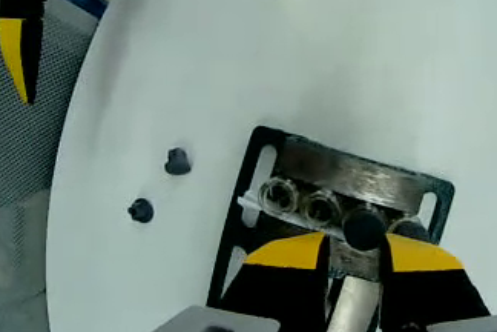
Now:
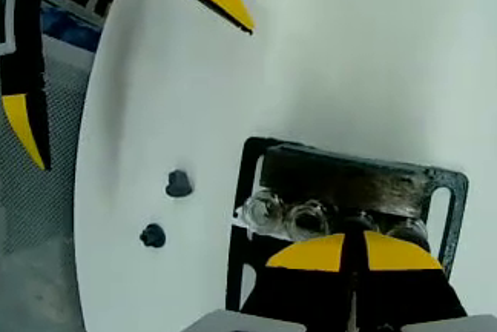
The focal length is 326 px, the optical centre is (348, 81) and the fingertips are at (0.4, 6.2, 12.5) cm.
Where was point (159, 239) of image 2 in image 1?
[147, 215]
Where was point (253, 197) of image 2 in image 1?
[264, 181]
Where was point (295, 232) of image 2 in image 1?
[307, 218]
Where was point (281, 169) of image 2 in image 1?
[298, 160]
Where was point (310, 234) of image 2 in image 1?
[317, 223]
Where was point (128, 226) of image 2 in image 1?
[114, 197]
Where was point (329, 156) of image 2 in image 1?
[334, 151]
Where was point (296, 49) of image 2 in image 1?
[307, 40]
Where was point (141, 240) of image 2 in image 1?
[129, 213]
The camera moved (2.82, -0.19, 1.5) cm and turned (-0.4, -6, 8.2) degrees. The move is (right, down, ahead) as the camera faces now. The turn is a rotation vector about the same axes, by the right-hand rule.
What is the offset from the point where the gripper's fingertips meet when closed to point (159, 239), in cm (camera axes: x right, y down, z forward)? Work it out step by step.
Same point in image 1: (147, 215)
Lens distortion: too large to triangulate
Estimated depth: about 18.9 cm
Right of the camera: about -13.8 cm
Down from the camera: about 11.6 cm
Offset = (right, down, depth) - fingertips = (-13.8, 11.6, 18.9) - (0.4, 6.2, 12.5) = (-14.2, 5.4, 6.4) cm
Is that point where the fingertips would close? no
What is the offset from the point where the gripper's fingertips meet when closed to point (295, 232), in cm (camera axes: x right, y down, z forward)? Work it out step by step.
Same point in image 1: (307, 218)
Lens distortion: large, but it has little effect on this depth
With the camera's turn undone = (307, 218) rotated by (0.4, 6, -8.2) degrees = (361, 217)
Disparity in x = 361 - 295 = 66 px
Pixels from centre = 361 - 348 = 13 px
Depth = (focal length * move right - pixels from centre * move ahead) / disparity = (326 * 2.82 - 13 * 1.5) / 66 = (919.32 - 19.5) / 66 = 899.82 / 66 = 13.6 cm
Right of the camera: about -2.4 cm
Down from the camera: about 6.9 cm
Offset = (right, down, depth) - fingertips = (-2.4, 6.9, 13.6) - (0.4, 6.2, 12.5) = (-2.8, 0.7, 1.1) cm
Is that point where the fingertips would close? maybe
